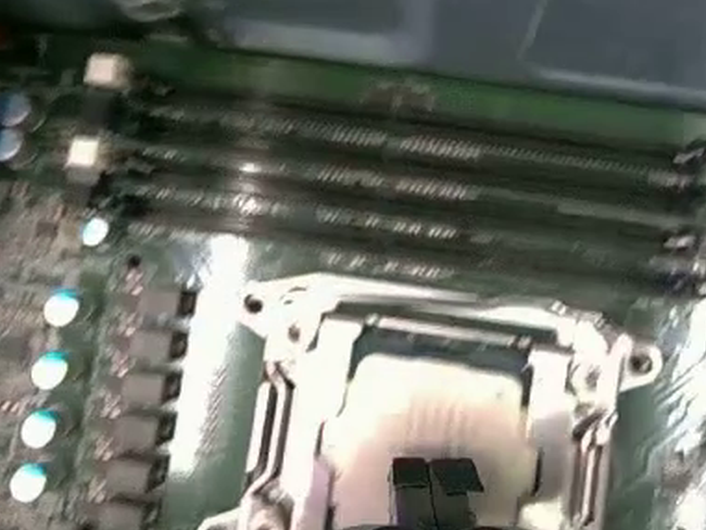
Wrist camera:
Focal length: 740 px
### From this vantage point, how far off is the spot at pixel (39, 414)?
181mm

### From this vantage point, how far off is the spot at pixel (76, 475)?
187mm

### From this vantage point, how far off is the spot at pixel (371, 397)?
174mm

### From this vantage point, how far off is the spot at pixel (410, 156)?
181mm

### From this vantage point, how far off is the spot at pixel (508, 69)?
174mm

### From this vantage point, how far off is the spot at pixel (288, 184)?
185mm

### How far do you reckon the spot at pixel (340, 97) is from the spot at pixel (39, 414)?
106mm

